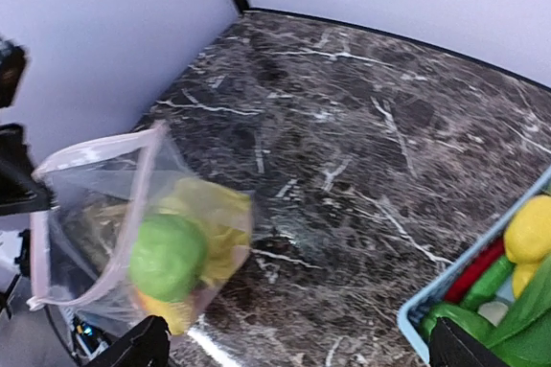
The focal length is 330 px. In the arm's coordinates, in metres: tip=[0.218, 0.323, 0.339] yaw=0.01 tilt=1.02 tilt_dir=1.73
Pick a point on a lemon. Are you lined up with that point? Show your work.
Lemon: pixel (533, 234)
Where the gripper would land if it went straight down: (361, 349)
Error right in the image ≈ 0.199 m
Error up in the image ≈ 0.086 m
Image right, in the arm's axes = (cos(yaw), sin(yaw)) = (cos(0.01), sin(0.01)) = (1.000, 0.010)
Image up, in the arm's axes = (-sin(yaw), cos(yaw)) = (-0.010, 1.000)
Move = error right × image right + error up × image up = 0.199 × (1.000, 0.010) + 0.086 × (-0.010, 1.000) = (0.198, 0.088) m
Goal = tip + move = (0.218, 0.323) + (0.198, 0.088) = (0.416, 0.411) m
Distance to move = √(0.198² + 0.088²) = 0.217 m
Lined up (within 0.02 m)? 0.217 ≥ 0.02, so no
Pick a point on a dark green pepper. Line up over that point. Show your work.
Dark green pepper: pixel (473, 323)
Where the gripper would land if it went straight down: (361, 349)
Error right in the image ≈ 0.123 m
Error up in the image ≈ 0.010 m
Image right, in the arm's axes = (cos(yaw), sin(yaw)) = (cos(0.01), sin(0.01)) = (1.000, 0.010)
Image up, in the arm's axes = (-sin(yaw), cos(yaw)) = (-0.010, 1.000)
Move = error right × image right + error up × image up = 0.123 × (1.000, 0.010) + 0.010 × (-0.010, 1.000) = (0.123, 0.011) m
Goal = tip + move = (0.218, 0.323) + (0.123, 0.011) = (0.341, 0.334) m
Distance to move = √(0.123² + 0.011²) = 0.123 m
Lined up to begin with (within 0.02 m)? 0.123 ≥ 0.02, so no
